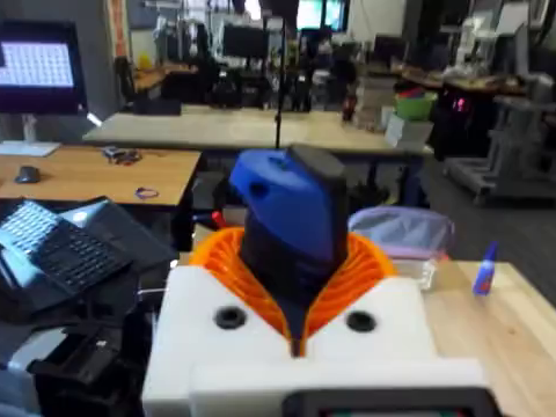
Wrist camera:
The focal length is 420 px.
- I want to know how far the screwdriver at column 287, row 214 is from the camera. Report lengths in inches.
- 5.9 inches
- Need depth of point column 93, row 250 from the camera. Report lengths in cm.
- 86.7 centimetres
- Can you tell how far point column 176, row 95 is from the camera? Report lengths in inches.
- 159.3 inches
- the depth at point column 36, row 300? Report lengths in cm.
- 75.1 centimetres
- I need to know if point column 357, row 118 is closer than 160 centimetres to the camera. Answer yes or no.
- No
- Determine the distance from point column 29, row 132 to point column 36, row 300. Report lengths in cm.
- 140.6 centimetres
